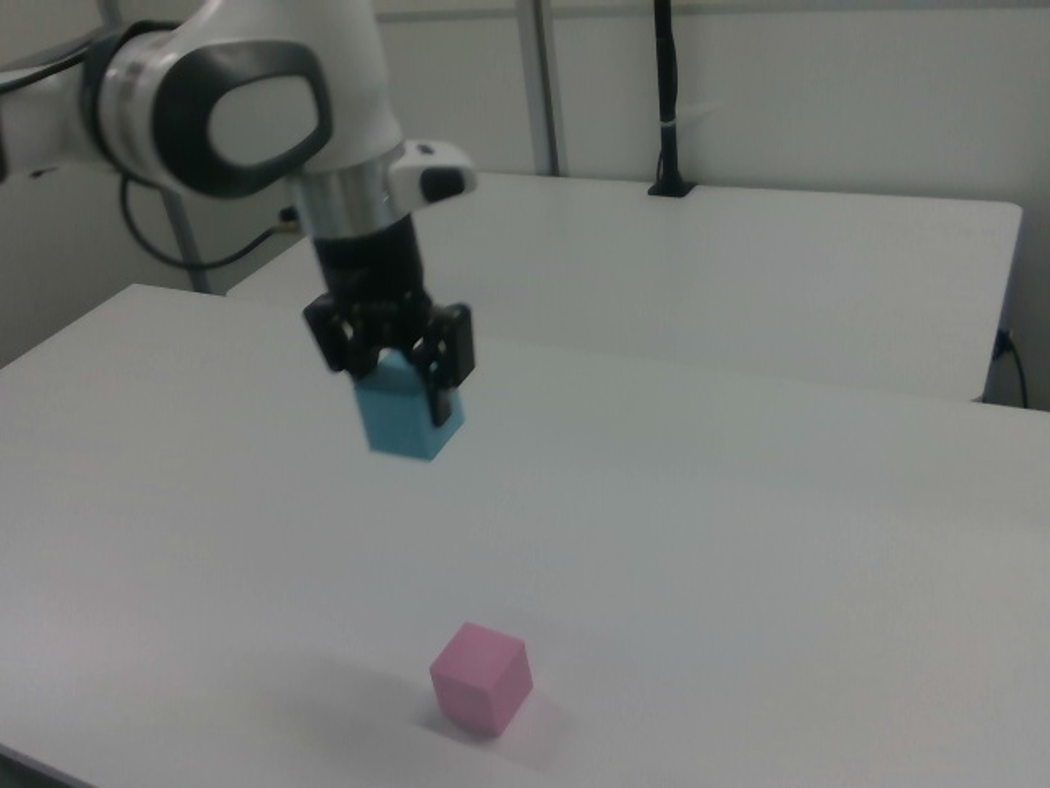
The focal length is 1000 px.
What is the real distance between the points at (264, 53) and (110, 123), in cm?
10.6
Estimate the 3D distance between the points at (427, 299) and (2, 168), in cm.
28.8
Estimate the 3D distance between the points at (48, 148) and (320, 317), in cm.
22.7
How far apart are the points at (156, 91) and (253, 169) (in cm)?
6.7
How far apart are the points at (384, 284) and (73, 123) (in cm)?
22.3
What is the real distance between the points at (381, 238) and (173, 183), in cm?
15.3
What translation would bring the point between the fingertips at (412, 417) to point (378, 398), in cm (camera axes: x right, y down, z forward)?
-2.9, -1.6, 0.5
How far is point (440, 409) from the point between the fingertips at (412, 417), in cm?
4.1
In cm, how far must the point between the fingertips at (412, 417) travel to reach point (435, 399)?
4.7
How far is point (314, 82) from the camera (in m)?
0.61
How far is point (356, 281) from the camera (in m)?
0.70
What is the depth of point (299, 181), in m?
0.66
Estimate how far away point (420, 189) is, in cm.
68.9
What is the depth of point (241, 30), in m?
0.58
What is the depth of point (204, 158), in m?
0.57
